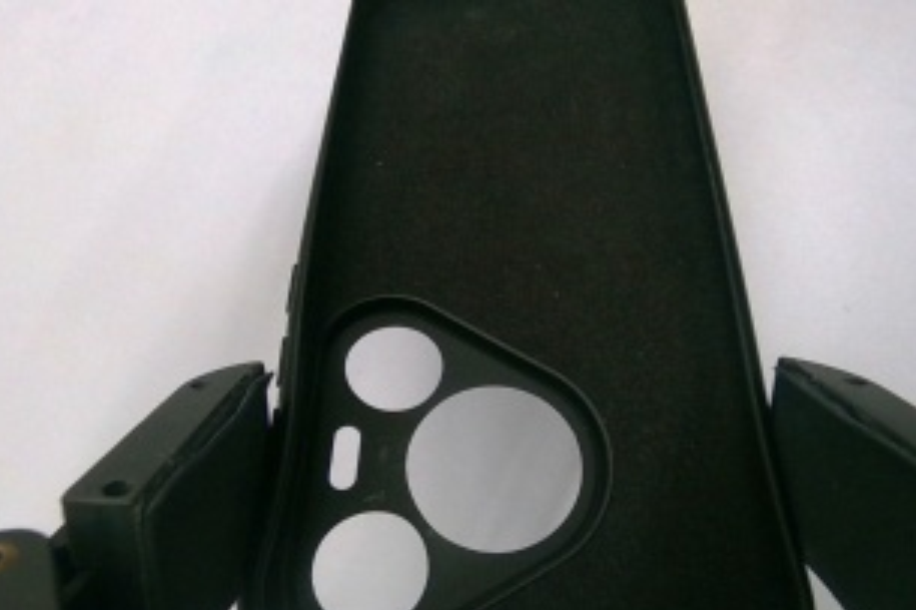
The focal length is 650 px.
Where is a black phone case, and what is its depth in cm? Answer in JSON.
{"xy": [518, 232], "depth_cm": 11.5}
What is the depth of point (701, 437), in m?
0.091
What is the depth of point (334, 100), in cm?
13.8
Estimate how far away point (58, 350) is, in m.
0.239
